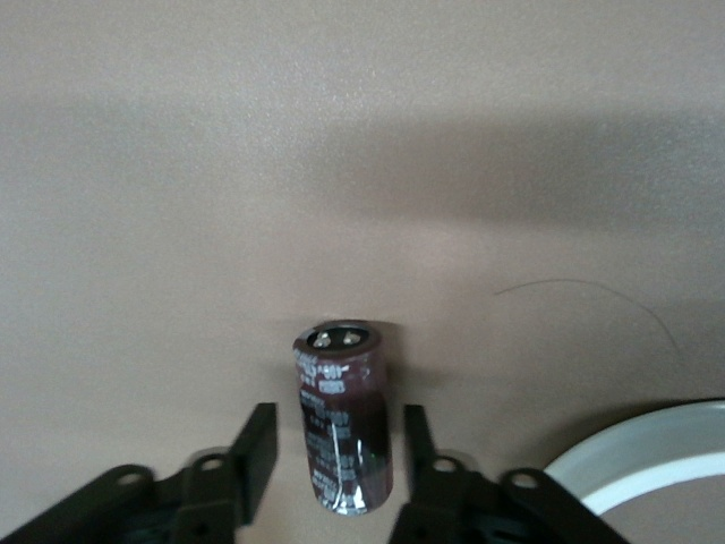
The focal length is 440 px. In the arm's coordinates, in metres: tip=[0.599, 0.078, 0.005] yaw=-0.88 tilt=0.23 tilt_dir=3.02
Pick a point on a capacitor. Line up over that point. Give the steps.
Capacitor: pixel (342, 418)
Where the gripper would land: (338, 442)
Offset right in the image ≈ 0.006 m
Offset up in the image ≈ 0.023 m
Image right, in the arm's axes = (cos(yaw), sin(yaw)) = (cos(-0.88), sin(-0.88)) = (0.637, -0.771)
Image up, in the arm's axes = (-sin(yaw), cos(yaw)) = (0.771, 0.637)
Move = offset right × image right + offset up × image up = 0.006 × (0.637, -0.771) + 0.023 × (0.771, 0.637) = (0.022, 0.010) m
Target = tip + move = (0.599, 0.078) + (0.022, 0.010) = (0.621, 0.088) m
Distance to move = √(0.022² + 0.010²) = 0.024 m
Lined up before moving (within 0.02 m)? 0.024 ≥ 0.02, so no
